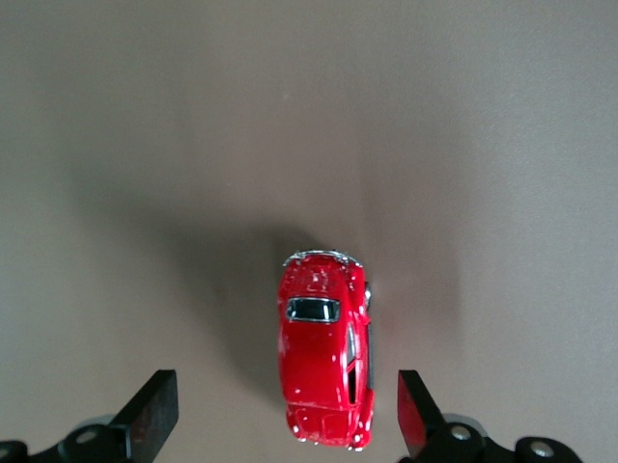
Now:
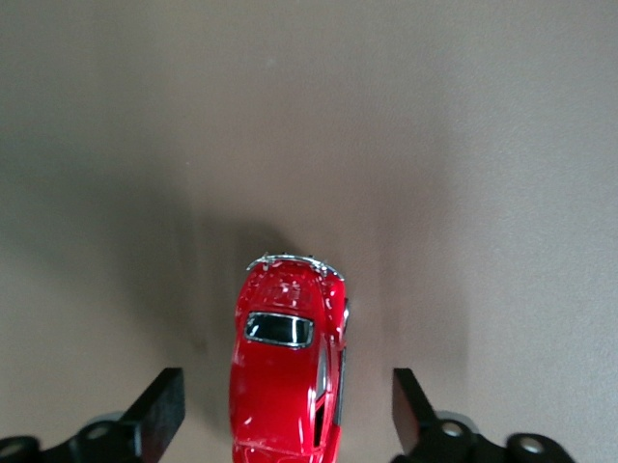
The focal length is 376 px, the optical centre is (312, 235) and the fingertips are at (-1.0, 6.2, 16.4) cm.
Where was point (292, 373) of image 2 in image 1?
[326, 344]
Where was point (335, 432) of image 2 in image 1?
[369, 395]
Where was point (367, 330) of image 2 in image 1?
[387, 306]
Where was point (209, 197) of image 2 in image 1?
[246, 208]
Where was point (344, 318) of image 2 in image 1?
[366, 297]
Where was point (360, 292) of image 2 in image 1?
[378, 275]
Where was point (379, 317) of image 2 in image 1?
[397, 295]
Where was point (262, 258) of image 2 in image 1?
[294, 254]
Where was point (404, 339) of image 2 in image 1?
[419, 312]
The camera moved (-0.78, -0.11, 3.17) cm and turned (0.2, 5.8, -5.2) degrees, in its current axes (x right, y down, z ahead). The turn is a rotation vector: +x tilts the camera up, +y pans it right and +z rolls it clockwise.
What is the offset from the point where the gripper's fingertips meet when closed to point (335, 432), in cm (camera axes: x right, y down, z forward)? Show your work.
Same point in image 1: (369, 395)
Lens distortion: small
Without the rotation = (369, 395) rotated by (-0.2, -5.8, 5.2) degrees = (316, 398)
Shift in y = 398 - 432 = -34 px
Pixels from centre = 398 - 235 = 163 px
Depth = (focal length * move down - pixels from centre * move ahead) / shift = (376 * (-0.11) - 163 * 3.17) / (-34) = (-41.36 - 516.71) / (-34) = -558.07 / (-34) = 16.4 cm
Right of the camera = (x - centre x) * depth / focal length = (335 - 312) * 16.4 / 376 = 1.0 cm
Down from the camera = (y - centre y) * depth / focal length = (432 - 235) * 16.4 / 376 = 8.6 cm
Offset = (right, down, depth) - fingertips = (1.0, 8.6, 16.4) - (-1.0, 6.2, 16.4) = (2.0, 2.4, 0.0) cm
If I closed now, would that point be between the fingertips? no
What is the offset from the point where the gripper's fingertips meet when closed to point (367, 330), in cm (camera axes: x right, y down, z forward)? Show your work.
Same point in image 1: (387, 306)
Lens distortion: small
Without the rotation = (387, 306) rotated by (-0.2, -5.8, 5.2) degrees = (341, 311)
Shift in x = 341 - 367 = -26 px
Pixels from centre = 341 - 312 = 29 px
Depth = (focal length * move right - pixels from centre * move ahead) / shift = (376 * (-0.78) - 29 * 3.17) / (-26) = (-293.28 - 91.93) / (-26) = -385.21 / (-26) = 14.8 cm
Right of the camera = (x - centre x) * depth / focal length = (367 - 312) * 14.8 / 376 = 2.2 cm
Down from the camera = (y - centre y) * depth / focal length = (330 - 235) * 14.8 / 376 = 3.7 cm
Offset = (right, down, depth) - fingertips = (2.2, 3.7, 14.8) - (-1.0, 6.2, 16.4) = (3.2, -2.5, -1.6) cm
If I closed now, would that point be between the fingertips? no
